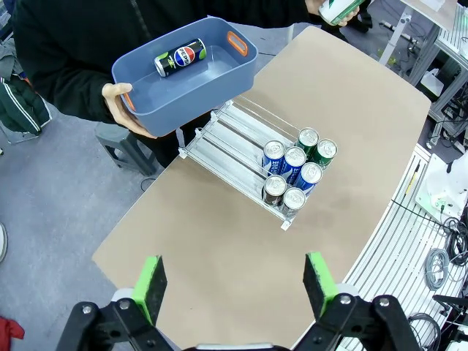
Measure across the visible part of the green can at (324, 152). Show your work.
Real size ≈ 4.6 cm
Endpoints: (316, 147), (332, 158)
Size in the image = √((332 - 316)² + (158 - 147)²) = 19 px
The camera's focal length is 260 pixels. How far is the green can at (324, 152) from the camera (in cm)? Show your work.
Distance = focal length × real size / size in the image = 260 × 4.6 / 19 = 62.9 cm
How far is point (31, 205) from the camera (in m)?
1.681
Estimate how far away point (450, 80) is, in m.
1.546
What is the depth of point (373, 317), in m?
0.084
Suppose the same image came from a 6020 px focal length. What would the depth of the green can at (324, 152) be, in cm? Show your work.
Distance = focal length × real size / size in the image = 6020 × 4.6 / 19 = 1457.5 cm
